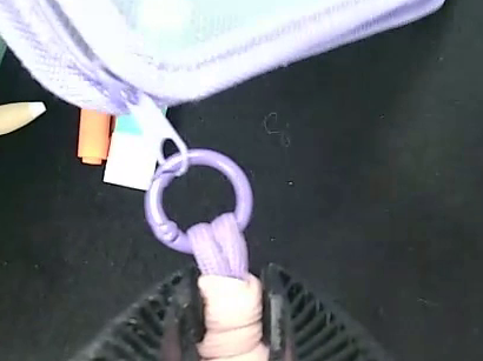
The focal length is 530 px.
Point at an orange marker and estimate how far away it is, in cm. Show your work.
Location: (93, 122)
Edges: (79, 136), (109, 138)
Size in pixels = √((109 − 79)² + (138 − 136)²) = 30 px
Actual size ≈ 1.2 cm
Distance from the camera = focal length × actual size ÷ size in pixels = 530 × 1.2 ÷ 30 = 21.2 cm
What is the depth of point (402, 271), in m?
0.261
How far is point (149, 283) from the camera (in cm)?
24.0
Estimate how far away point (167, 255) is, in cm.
24.1
